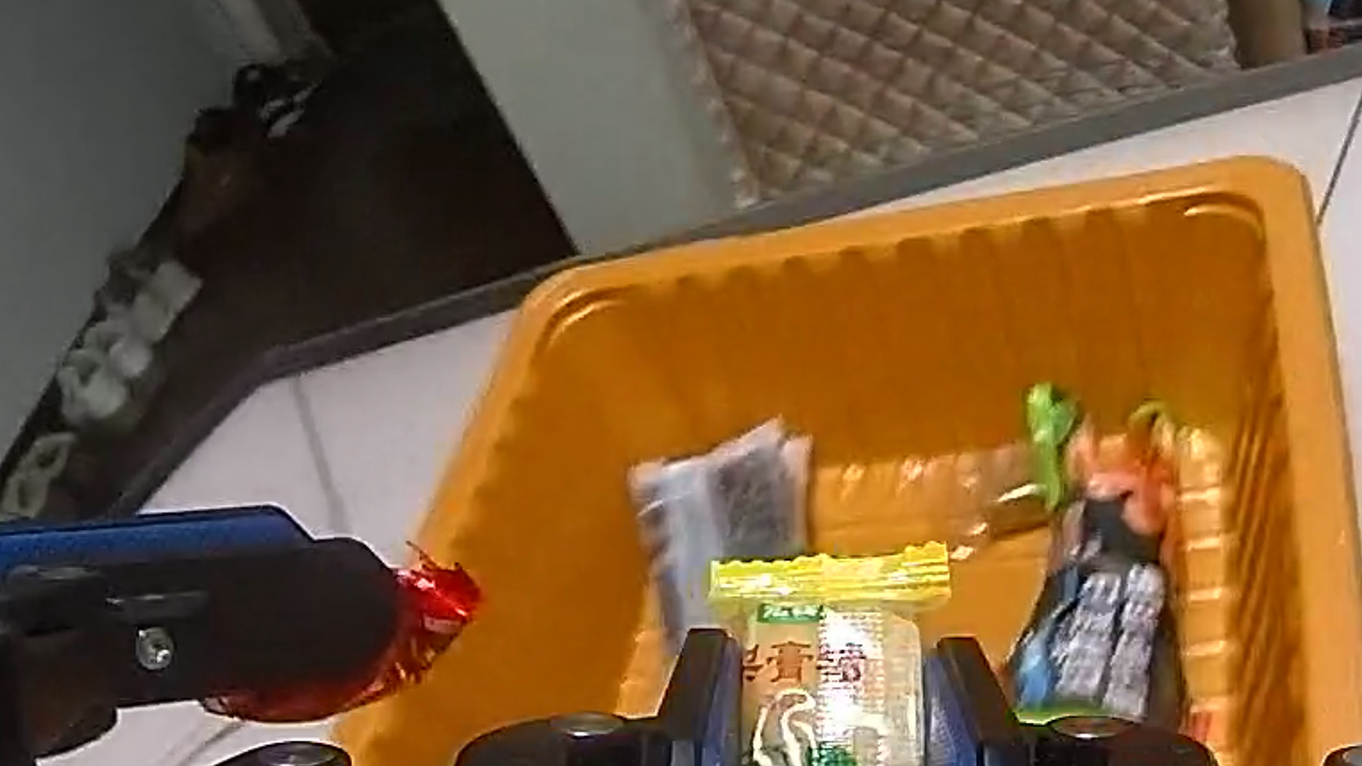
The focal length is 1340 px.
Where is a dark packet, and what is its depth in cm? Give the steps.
Position in the image: (729, 499)
Edges: (648, 563), (808, 507)
Span in the image = √((808 − 648)² + (563 − 507)²) = 170 px
True span ≈ 4.4 cm
Depth = focal length × true span / span in the image = 1340 × 4.4 / 170 = 34.7 cm
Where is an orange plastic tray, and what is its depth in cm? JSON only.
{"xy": [1300, 258], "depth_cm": 28.5}
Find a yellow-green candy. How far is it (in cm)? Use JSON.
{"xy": [836, 686], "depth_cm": 14.5}
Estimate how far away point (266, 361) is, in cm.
54.9
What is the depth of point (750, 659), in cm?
14.7
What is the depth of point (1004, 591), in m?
0.33
